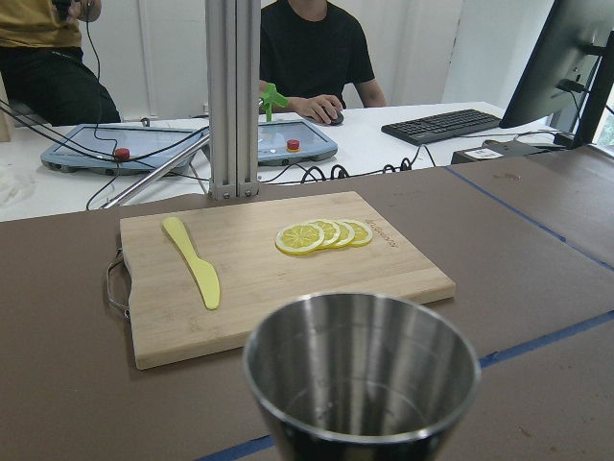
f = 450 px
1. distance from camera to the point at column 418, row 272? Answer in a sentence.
Along the camera's viewing axis, the point at column 418, row 272 is 500 mm out.
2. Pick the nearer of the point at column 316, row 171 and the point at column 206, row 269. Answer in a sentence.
Comparing the point at column 316, row 171 and the point at column 206, row 269, the smaller distance from the camera belongs to the point at column 206, row 269.
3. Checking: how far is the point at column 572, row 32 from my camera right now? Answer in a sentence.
Measured from the camera, the point at column 572, row 32 is 906 mm away.
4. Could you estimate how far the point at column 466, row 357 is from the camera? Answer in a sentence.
The distance between the lens and the point at column 466, row 357 is 183 mm.
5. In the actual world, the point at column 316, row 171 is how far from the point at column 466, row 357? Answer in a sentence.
The segment joining the point at column 316, row 171 and the point at column 466, row 357 has a length of 851 mm.
